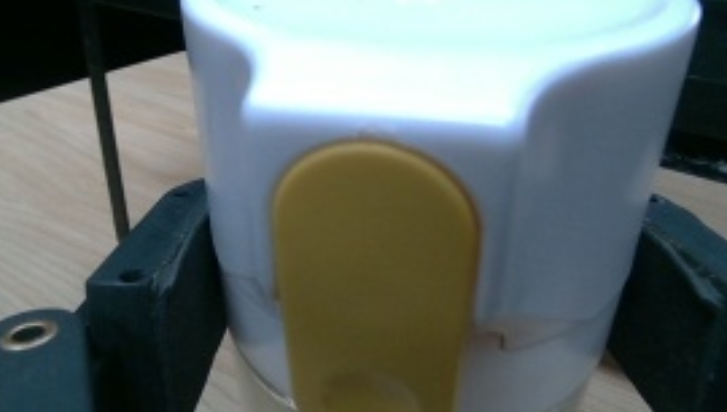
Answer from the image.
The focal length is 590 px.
(1) What's the additional depth of the spot at pixel column 179, row 74 compared with the spot at pixel column 74, row 222?
Solution: The spot at pixel column 179, row 74 is more remote from the camera than the spot at pixel column 74, row 222 by 15 centimetres.
(2) Please report the distance between the lens and the spot at pixel column 154, row 381.
Solution: Measured from the camera, the spot at pixel column 154, row 381 is 7 centimetres away.
(3) What is the distance between the camera and the spot at pixel column 141, row 184?
Solution: From the viewpoint of this photo, the spot at pixel column 141, row 184 is 27 centimetres away.
(4) Which one is farther, camera-wise: the spot at pixel column 725, row 391 or the spot at pixel column 55, row 208?
Solution: Between the spot at pixel column 55, row 208 and the spot at pixel column 725, row 391, the one that lies farther from the camera is the spot at pixel column 55, row 208.
(5) What's the range from the camera to the spot at pixel column 152, row 160?
Solution: In camera coordinates, the spot at pixel column 152, row 160 has a depth of 30 centimetres.
